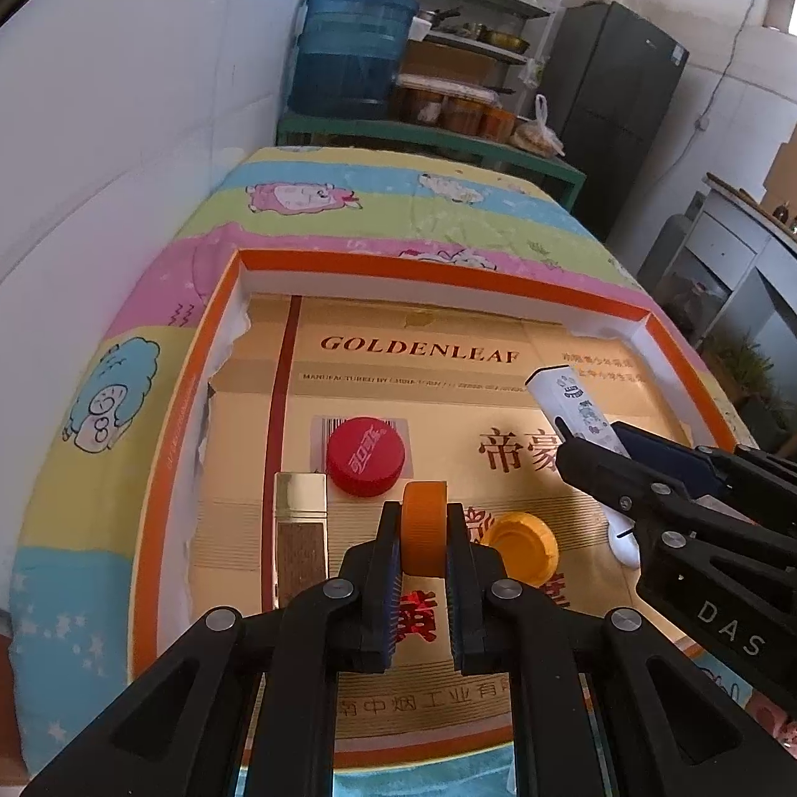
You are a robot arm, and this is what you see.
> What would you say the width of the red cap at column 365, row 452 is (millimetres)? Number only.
30
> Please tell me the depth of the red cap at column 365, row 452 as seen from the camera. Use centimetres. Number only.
14.3
